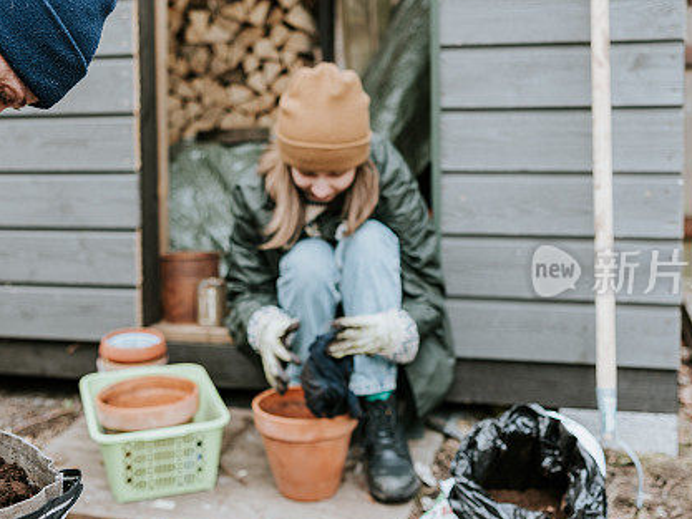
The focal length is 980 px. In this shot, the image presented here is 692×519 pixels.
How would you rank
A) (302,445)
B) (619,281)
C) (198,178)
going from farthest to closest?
(198,178)
(619,281)
(302,445)

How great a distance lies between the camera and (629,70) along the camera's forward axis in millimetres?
3196

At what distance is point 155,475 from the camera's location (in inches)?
107

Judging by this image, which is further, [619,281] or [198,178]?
[198,178]

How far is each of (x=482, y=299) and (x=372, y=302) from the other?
65 centimetres

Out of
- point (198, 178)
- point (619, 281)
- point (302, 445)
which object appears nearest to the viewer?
point (302, 445)

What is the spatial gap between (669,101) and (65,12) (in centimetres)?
234

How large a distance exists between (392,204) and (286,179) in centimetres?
33

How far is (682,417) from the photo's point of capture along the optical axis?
147 inches

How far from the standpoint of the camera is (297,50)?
4.76 metres

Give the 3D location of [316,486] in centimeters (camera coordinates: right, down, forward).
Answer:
(-8, 63, 274)

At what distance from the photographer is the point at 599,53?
121 inches

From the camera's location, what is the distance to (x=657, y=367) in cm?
329

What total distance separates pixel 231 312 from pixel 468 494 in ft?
3.55

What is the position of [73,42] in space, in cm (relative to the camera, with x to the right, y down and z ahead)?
(-37, -30, 131)

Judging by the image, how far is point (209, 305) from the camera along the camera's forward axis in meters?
3.59

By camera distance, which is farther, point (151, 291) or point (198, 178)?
point (198, 178)

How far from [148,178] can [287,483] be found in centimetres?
133

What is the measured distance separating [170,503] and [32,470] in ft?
4.11

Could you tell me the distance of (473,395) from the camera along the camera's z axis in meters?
3.41

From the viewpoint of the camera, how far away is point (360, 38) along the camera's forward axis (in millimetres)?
4642

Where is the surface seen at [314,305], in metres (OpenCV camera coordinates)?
(-0.09, 0.14, 2.90)
